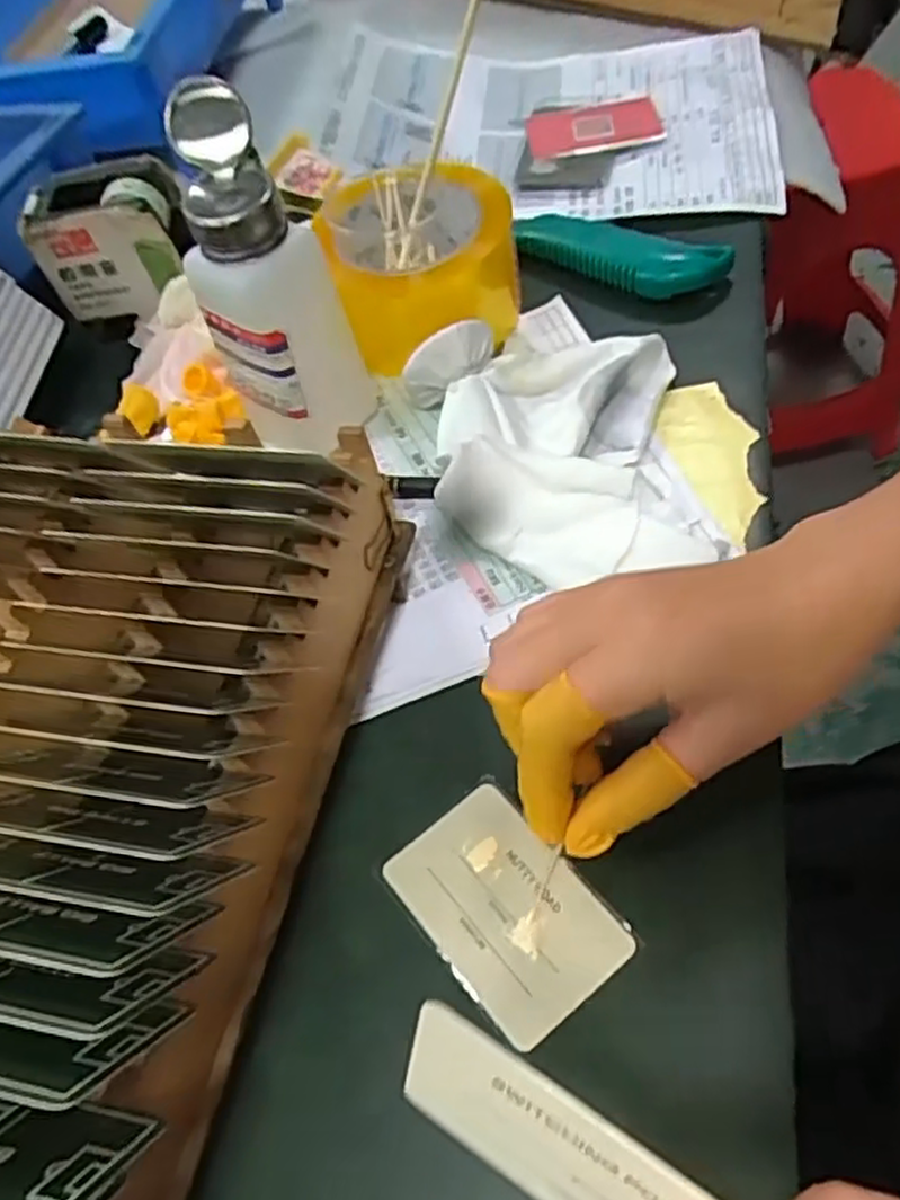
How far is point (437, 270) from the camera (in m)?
0.414
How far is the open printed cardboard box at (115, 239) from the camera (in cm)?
47.2
